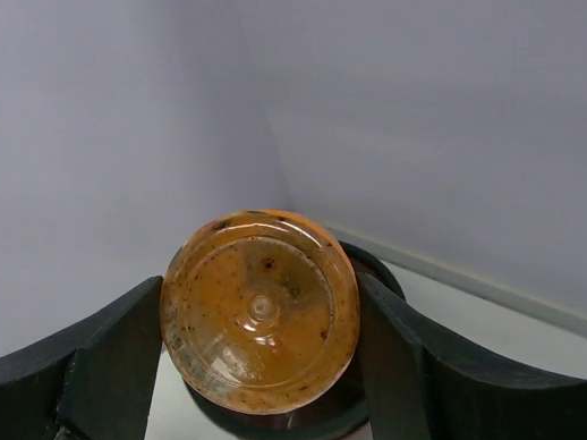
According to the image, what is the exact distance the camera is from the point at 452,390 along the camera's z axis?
0.068 meters

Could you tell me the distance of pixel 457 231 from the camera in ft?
2.156

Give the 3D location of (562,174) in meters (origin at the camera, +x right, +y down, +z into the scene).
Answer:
(0.300, -0.051, 0.508)

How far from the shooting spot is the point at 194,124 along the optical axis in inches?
23.78

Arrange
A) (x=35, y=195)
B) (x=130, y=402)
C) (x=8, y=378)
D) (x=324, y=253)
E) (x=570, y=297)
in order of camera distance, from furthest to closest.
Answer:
(x=570, y=297), (x=35, y=195), (x=324, y=253), (x=130, y=402), (x=8, y=378)

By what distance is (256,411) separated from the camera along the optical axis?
0.428ft

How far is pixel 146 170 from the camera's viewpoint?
0.568m

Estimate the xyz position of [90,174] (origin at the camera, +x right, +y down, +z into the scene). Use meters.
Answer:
(-0.236, -0.053, 0.511)

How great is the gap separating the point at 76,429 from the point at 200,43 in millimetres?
566

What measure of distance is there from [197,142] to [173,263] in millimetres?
507

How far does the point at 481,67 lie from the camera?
489 mm

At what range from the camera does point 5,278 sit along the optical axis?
47.1cm

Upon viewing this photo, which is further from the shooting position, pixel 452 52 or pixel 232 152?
pixel 232 152

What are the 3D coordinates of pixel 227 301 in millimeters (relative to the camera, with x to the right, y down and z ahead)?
(-20, 24, 133)

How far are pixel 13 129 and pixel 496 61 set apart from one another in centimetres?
49.9

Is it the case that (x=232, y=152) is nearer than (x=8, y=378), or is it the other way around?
(x=8, y=378)

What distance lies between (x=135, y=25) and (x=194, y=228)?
11.13 inches

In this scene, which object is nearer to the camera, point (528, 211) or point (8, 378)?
point (8, 378)

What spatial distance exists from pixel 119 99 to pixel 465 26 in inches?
15.20

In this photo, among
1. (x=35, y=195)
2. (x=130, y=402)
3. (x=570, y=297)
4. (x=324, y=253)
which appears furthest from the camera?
(x=570, y=297)

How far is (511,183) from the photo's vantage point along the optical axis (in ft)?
1.821

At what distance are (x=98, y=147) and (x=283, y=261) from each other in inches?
17.63

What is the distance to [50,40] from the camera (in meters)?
0.438
